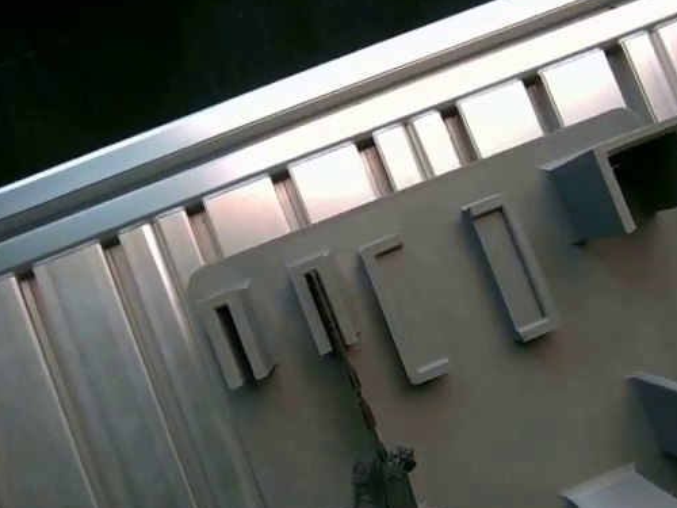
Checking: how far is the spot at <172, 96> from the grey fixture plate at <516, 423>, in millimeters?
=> About 977 mm, straight-line.
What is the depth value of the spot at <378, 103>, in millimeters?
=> It's about 233 mm away.
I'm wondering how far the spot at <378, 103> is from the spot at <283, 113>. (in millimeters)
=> Just about 41 mm.
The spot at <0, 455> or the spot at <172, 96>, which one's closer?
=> The spot at <0, 455>, I think.
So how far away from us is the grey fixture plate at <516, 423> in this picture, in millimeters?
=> 223 mm from the camera.
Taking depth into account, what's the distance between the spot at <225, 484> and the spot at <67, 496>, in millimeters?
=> ~67 mm
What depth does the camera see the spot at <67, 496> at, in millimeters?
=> 225 mm, roughly.
